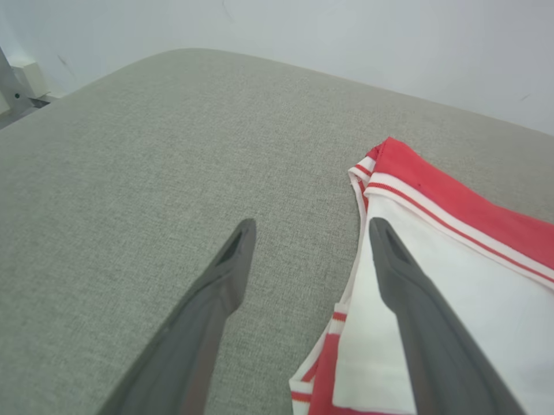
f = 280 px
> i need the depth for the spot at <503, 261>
about 15.7 cm
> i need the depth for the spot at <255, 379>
about 13.1 cm
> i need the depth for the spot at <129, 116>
about 27.0 cm
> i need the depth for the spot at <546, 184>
about 23.3 cm
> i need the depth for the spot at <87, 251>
about 17.3 cm
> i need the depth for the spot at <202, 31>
about 57.8 cm
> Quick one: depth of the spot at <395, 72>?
about 50.8 cm
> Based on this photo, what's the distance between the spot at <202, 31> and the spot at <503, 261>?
about 64.0 cm
